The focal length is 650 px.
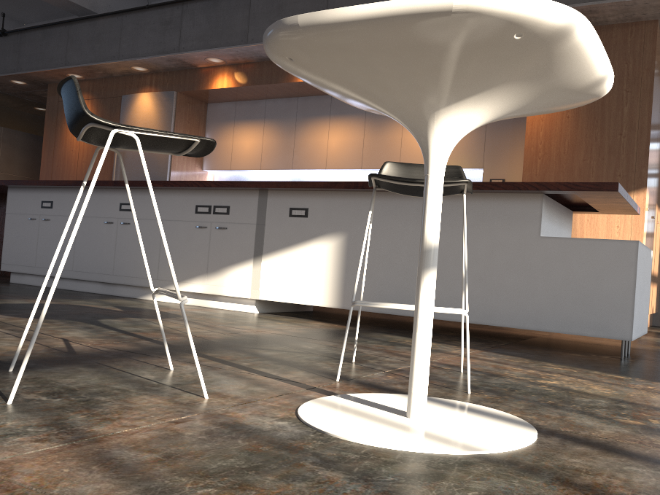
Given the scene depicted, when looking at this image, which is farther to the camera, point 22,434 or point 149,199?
point 149,199

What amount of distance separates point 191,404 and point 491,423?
2.58ft

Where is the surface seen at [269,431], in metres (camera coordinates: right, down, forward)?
(-0.14, 0.42, 1.48)

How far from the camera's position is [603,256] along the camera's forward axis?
139 inches

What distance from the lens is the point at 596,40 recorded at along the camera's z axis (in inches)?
55.3

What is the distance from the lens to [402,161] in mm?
7180

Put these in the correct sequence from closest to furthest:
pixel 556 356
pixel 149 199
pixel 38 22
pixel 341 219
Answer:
1. pixel 556 356
2. pixel 341 219
3. pixel 149 199
4. pixel 38 22

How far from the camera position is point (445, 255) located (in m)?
4.02

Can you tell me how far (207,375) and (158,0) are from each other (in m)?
8.47

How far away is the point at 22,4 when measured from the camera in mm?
10084

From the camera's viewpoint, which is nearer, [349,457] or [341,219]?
[349,457]

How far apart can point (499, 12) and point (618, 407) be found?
1398mm

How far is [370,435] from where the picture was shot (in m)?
1.47

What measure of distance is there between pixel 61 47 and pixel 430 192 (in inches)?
331

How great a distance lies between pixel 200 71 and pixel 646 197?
17.7 ft

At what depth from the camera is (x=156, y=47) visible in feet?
25.7

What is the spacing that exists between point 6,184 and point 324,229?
3457mm

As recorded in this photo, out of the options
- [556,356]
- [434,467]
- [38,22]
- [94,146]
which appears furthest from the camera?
[38,22]

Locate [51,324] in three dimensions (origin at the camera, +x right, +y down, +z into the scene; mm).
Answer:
(-1360, 376, 3254)

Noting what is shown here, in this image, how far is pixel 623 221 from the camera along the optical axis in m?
5.41

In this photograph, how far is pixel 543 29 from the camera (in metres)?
1.30

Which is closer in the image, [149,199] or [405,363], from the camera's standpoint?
[405,363]

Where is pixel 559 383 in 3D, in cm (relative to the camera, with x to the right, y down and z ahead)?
(89, 53, 245)
